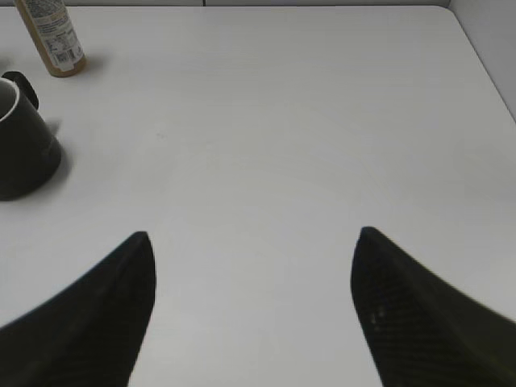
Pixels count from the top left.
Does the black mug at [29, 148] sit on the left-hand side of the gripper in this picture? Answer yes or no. Yes
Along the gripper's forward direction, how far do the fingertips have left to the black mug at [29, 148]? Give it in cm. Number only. 25.8
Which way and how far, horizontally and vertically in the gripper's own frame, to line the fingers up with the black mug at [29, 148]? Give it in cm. 20.7 left / 5.6 down
